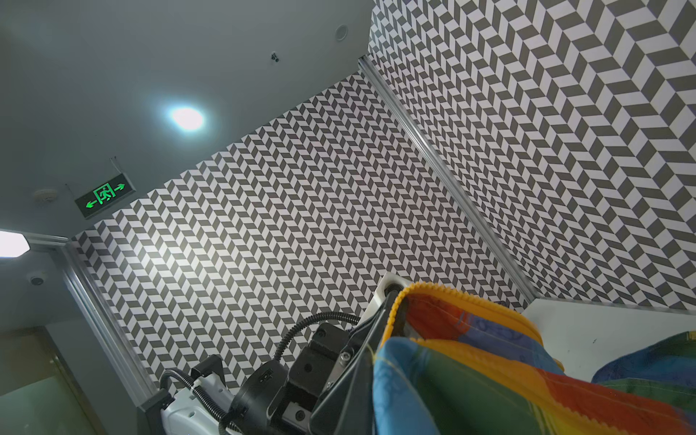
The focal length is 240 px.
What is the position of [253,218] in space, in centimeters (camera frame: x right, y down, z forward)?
(-34.5, -3.0, 70.7)

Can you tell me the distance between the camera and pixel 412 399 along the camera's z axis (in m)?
0.065

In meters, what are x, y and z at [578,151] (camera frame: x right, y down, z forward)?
(0.391, -0.140, 0.457)

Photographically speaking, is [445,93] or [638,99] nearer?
[638,99]

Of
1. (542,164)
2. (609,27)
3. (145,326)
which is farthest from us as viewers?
(145,326)

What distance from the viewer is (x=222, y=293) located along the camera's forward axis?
0.669 meters

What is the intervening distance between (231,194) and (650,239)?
968 millimetres

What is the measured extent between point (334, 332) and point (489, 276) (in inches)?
28.99

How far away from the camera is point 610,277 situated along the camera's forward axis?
55.9cm

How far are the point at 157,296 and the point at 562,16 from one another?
3.322 feet

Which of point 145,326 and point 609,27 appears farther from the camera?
point 145,326

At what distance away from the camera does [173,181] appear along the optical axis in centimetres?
68.1

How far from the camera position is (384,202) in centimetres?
78.2

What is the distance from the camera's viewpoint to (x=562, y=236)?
600 millimetres

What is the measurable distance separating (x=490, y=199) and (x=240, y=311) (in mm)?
786

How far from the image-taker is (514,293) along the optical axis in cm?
81.1

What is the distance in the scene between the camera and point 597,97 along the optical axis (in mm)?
384

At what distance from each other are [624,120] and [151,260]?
1.053m

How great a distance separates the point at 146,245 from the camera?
0.652 m

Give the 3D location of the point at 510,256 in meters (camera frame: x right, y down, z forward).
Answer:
(0.460, 0.084, 0.801)

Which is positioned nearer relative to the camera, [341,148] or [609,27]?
[609,27]

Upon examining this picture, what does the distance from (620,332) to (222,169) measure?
1.035m

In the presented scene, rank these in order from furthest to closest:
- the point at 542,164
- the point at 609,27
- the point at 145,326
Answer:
1. the point at 145,326
2. the point at 542,164
3. the point at 609,27
